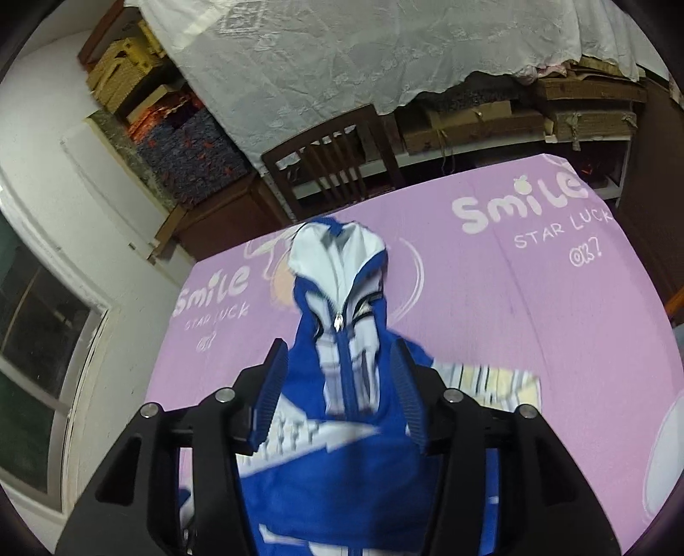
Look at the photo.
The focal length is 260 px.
How far from the camera would you say the surface at (521, 237) is? Round it.
around 11 in
farther from camera: the surface at (339, 391) or the surface at (468, 124)?
the surface at (468, 124)
depth check: the surface at (479, 129) vs the surface at (438, 202), which is farther
the surface at (479, 129)
From where this photo was taken, how far away is the surface at (461, 198)? Round it.
around 14 in
